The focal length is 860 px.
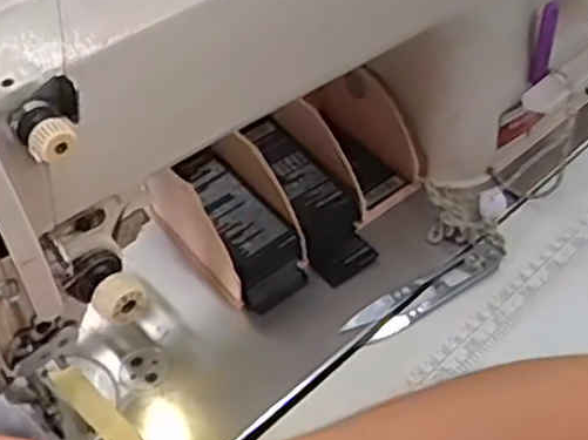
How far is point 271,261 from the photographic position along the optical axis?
491 millimetres

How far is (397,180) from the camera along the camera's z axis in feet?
1.824

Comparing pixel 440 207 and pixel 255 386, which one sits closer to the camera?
pixel 255 386

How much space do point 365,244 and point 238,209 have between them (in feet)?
0.259

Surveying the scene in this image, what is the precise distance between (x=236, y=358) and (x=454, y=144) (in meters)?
0.190

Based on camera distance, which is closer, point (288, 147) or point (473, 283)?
point (473, 283)

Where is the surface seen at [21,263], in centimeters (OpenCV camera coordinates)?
(-9.3, 1.5, 30.3)

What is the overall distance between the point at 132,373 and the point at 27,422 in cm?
5.8

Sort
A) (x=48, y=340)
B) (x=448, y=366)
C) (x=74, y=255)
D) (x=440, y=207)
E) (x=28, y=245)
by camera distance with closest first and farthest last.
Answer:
(x=28, y=245), (x=74, y=255), (x=48, y=340), (x=448, y=366), (x=440, y=207)

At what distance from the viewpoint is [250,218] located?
511mm

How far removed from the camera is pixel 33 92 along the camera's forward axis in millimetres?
309

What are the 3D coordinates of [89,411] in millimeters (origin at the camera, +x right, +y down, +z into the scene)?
(-109, 102, 473)

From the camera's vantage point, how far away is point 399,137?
544 millimetres

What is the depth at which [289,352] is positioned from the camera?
19.28 inches

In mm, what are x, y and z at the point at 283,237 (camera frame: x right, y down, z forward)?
(-6, 10, 495)

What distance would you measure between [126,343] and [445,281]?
188 millimetres

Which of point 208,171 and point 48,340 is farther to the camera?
point 208,171

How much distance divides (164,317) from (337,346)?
105mm

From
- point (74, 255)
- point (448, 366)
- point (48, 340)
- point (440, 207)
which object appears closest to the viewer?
point (74, 255)

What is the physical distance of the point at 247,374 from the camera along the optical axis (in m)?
0.482

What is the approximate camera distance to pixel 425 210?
21.31 inches

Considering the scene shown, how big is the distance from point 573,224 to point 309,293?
171 millimetres

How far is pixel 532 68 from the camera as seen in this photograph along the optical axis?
1.721 feet
